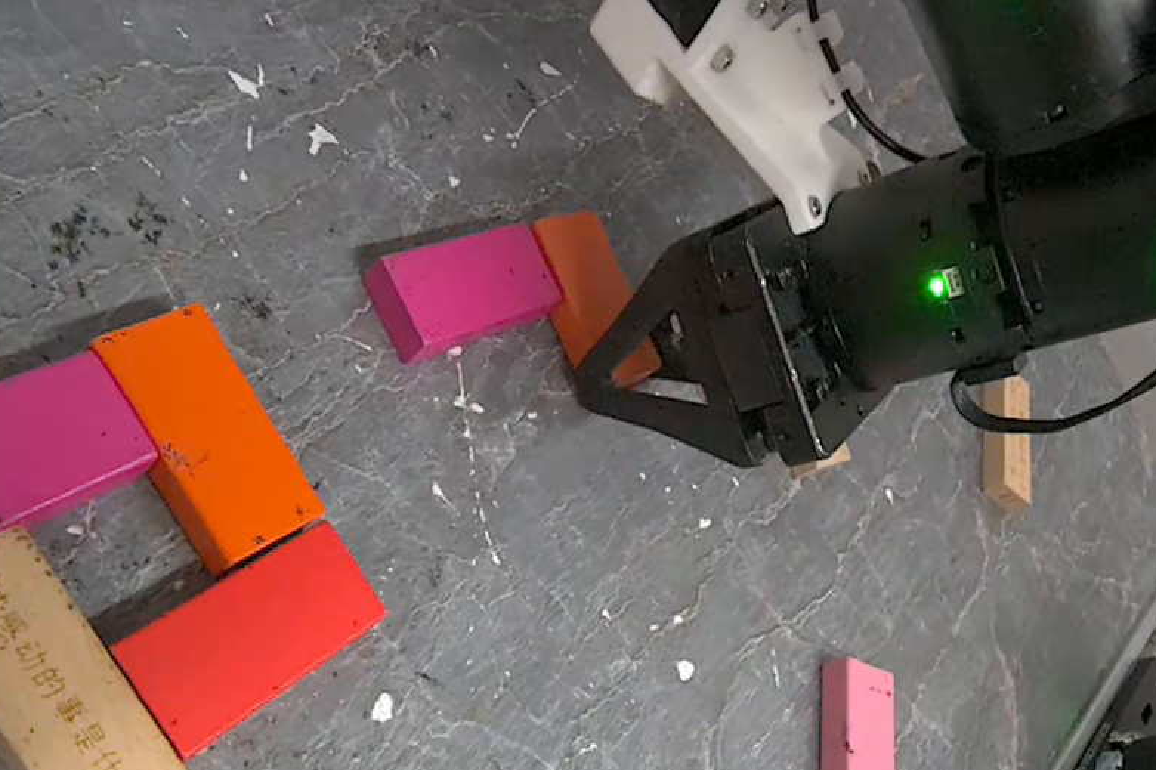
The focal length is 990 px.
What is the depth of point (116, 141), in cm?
26.4
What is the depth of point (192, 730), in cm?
22.5
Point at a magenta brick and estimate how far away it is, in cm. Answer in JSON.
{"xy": [40, 441], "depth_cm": 22.0}
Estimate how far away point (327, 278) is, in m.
0.29
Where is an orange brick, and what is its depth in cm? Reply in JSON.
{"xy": [237, 491], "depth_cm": 24.6}
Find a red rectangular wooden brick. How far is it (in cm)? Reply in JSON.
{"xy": [247, 639], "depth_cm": 23.8}
